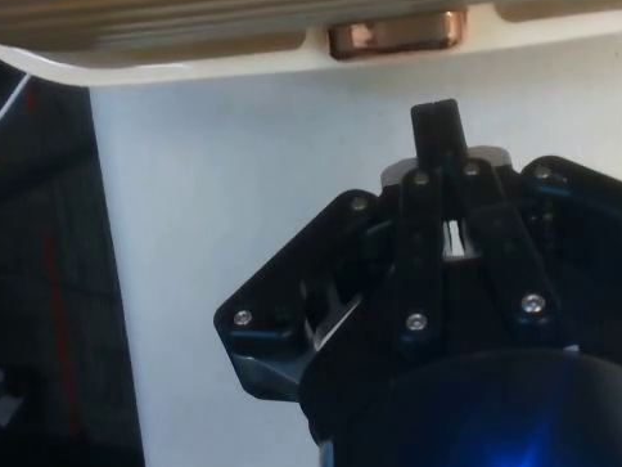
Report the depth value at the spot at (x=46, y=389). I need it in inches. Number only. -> 64.1
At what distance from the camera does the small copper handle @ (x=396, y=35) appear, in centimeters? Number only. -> 23.9
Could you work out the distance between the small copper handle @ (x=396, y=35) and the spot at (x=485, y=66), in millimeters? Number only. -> 161
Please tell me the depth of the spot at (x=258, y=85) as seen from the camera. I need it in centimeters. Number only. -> 41.8
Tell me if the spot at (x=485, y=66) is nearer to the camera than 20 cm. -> No.
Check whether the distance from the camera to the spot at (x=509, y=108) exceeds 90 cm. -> No.
